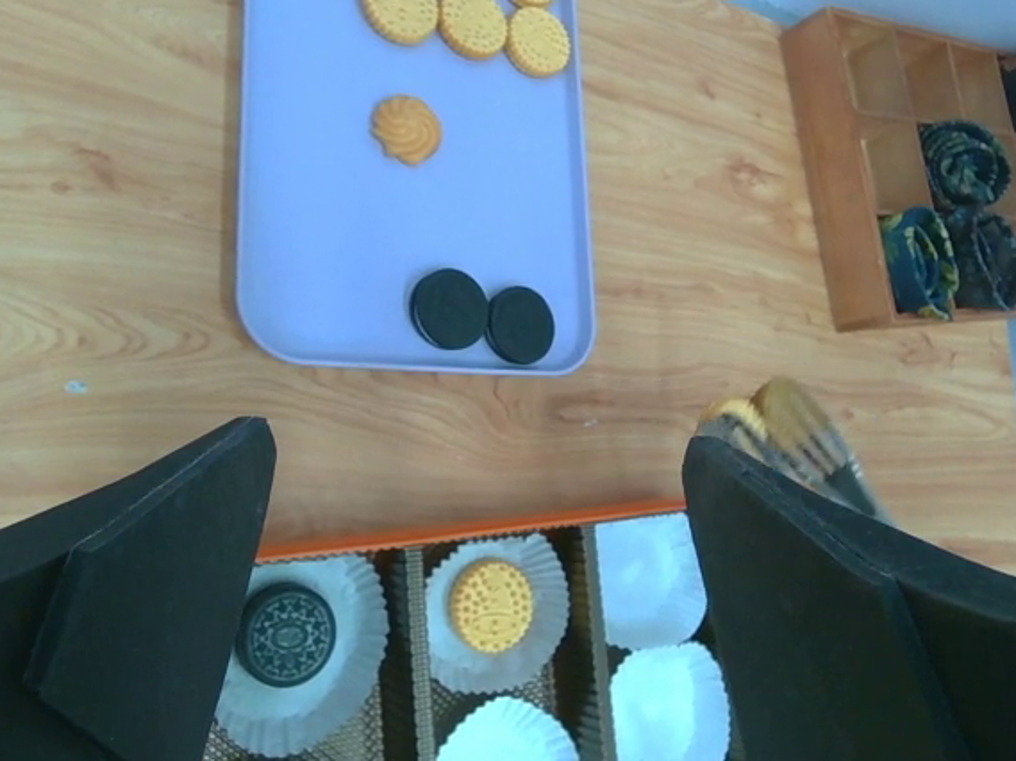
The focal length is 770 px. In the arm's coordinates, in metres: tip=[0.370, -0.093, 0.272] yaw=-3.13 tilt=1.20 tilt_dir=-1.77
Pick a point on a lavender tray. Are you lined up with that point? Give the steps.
Lavender tray: pixel (358, 220)
Going straight down, the gripper lands at: (215, 502)
Gap right in the image ≈ 0.058 m
Gap up in the image ≈ 0.156 m
Image right, in the arm's axes = (cos(yaw), sin(yaw)) = (cos(-3.13), sin(-3.13)) = (-1.000, -0.012)
Image up, in the arm's axes = (-sin(yaw), cos(yaw)) = (0.012, -1.000)
Move = gap right × image right + gap up × image up = 0.058 × (-1.000, -0.012) + 0.156 × (0.012, -1.000) = (-0.056, -0.157) m
Goal = tip + move = (0.370, -0.093) + (-0.056, -0.157) = (0.314, -0.250) m
Distance to move = √((-0.056)² + (-0.157)²) = 0.167 m
Lined up (within 0.02 m)? 0.167 ≥ 0.02, so no
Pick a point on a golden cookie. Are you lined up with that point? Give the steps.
Golden cookie: pixel (490, 593)
Going straight down, the gripper lands at: (215, 502)
Gap right in the image ≈ 0.145 m
Gap up in the image ≈ -0.041 m
Image right, in the arm's axes = (cos(yaw), sin(yaw)) = (cos(-3.13), sin(-3.13)) = (-1.000, -0.012)
Image up, in the arm's axes = (-sin(yaw), cos(yaw)) = (0.012, -1.000)
Move = gap right × image right + gap up × image up = 0.145 × (-1.000, -0.012) + (-0.041) × (0.012, -1.000) = (-0.145, 0.039) m
Goal = tip + move = (0.370, -0.093) + (-0.145, 0.039) = (0.225, -0.054) m
Distance to move = √((-0.145)² + 0.039²) = 0.150 m
Lined up (within 0.02 m)? 0.150 ≥ 0.02, so no
